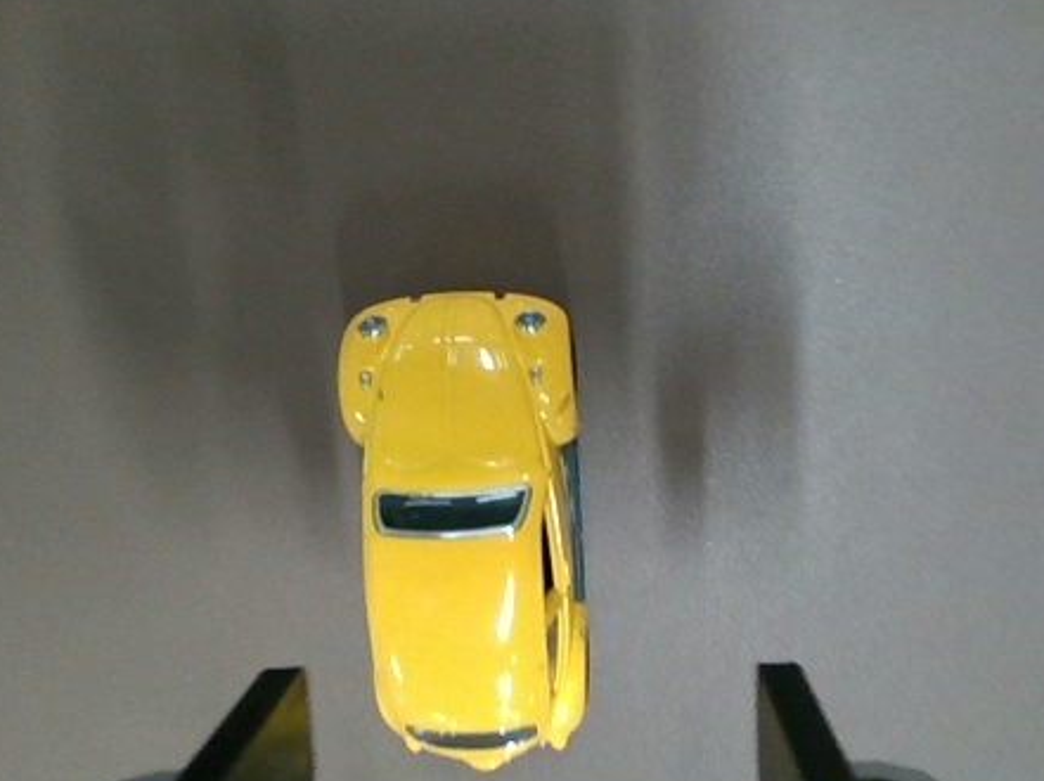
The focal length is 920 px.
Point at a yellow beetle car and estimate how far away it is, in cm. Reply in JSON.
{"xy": [455, 382], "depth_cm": 16.3}
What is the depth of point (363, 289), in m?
0.190
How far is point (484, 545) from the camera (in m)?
0.159
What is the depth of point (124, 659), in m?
0.212
